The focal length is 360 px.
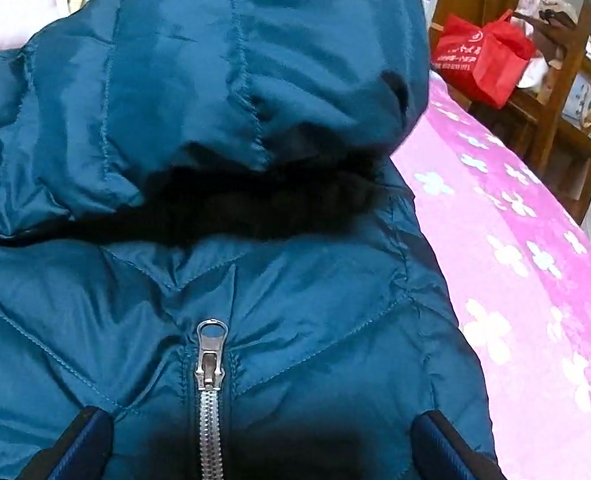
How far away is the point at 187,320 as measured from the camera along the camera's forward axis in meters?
0.118

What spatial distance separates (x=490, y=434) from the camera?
107 millimetres

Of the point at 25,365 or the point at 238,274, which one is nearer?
the point at 25,365

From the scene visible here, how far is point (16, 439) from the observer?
0.225 feet

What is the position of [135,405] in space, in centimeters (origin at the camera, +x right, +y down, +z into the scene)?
(-4.7, 4.8, 9.1)

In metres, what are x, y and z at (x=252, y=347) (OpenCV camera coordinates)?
(-0.014, 0.036, 0.115)

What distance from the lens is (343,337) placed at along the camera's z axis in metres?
0.122

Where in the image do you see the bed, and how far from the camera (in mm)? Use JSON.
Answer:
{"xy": [545, 270], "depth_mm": 248}

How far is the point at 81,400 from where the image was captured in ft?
0.280

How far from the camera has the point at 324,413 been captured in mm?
101

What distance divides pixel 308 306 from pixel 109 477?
0.292ft

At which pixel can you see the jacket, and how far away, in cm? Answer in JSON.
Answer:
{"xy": [149, 363], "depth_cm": 10.2}

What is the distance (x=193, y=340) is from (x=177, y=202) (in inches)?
2.71

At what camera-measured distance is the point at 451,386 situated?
0.116 metres

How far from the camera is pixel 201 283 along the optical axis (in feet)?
0.429

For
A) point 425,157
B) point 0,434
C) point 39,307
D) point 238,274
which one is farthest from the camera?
point 425,157

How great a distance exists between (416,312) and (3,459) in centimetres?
15.5

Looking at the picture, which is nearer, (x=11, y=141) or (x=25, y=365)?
(x=25, y=365)

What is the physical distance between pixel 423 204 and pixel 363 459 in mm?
206
